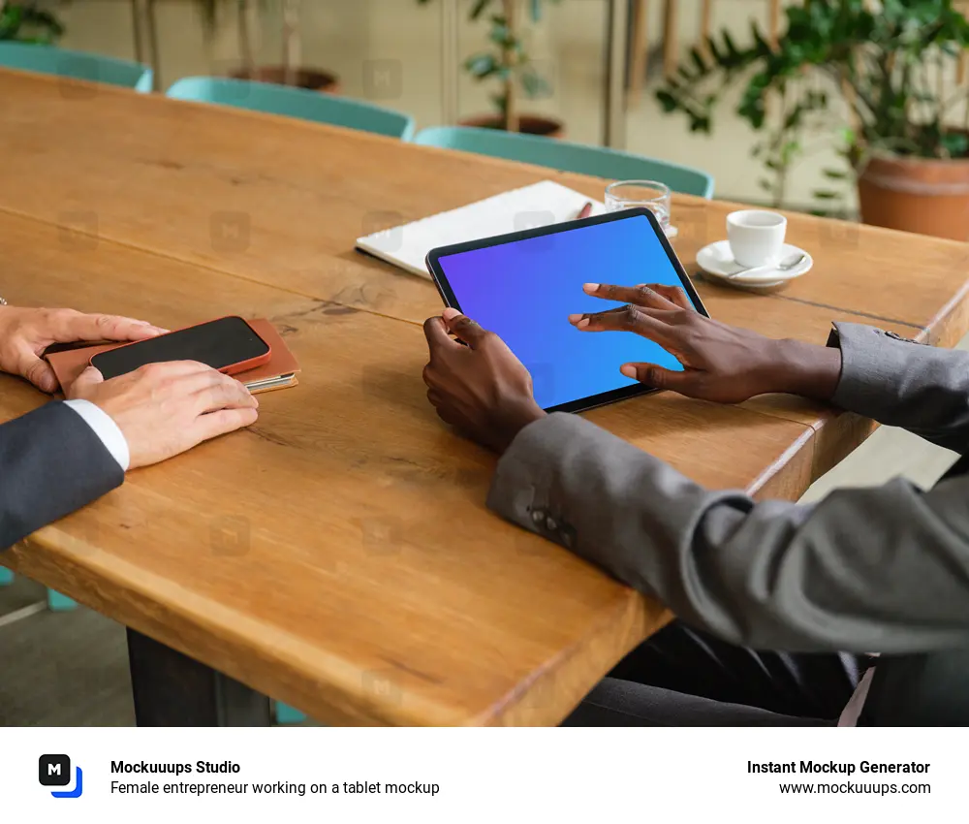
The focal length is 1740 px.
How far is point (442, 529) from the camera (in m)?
1.318
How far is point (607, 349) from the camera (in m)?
1.509
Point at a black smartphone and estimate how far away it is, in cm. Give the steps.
Position in the image: (192, 345)
Endpoints: (91, 359), (267, 343)
Apparent size = sqrt((267 - 91)^2 + (359 - 343)^2) = 177 px
True size: about 15.6 cm
Distance = focal length * true size / apparent size = 1740 * 15.6 / 177 = 153.4 cm
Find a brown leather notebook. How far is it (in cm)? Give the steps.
Position in the image: (251, 379)
Endpoints: (47, 362), (297, 364)
Apparent size = sqrt((297 - 47)^2 + (364 - 362)^2) = 250 px
True size: about 22.0 cm
Distance = focal length * true size / apparent size = 1740 * 22.0 / 250 = 153.1 cm
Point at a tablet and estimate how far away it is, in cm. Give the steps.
Position in the image: (553, 292)
Endpoints: (431, 274), (706, 313)
Apparent size = sqrt((706 - 431)^2 + (313 - 274)^2) = 278 px
True size: about 24.2 cm
Distance = focal length * true size / apparent size = 1740 * 24.2 / 278 = 151.5 cm
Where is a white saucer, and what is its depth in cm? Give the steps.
Position in the image: (757, 279)
Endpoints: (697, 263), (810, 269)
Apparent size = sqrt((810 - 697)^2 + (269 - 263)^2) = 113 px
True size: about 11.4 cm
Distance = focal length * true size / apparent size = 1740 * 11.4 / 113 = 175.5 cm
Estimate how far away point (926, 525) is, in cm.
121.3
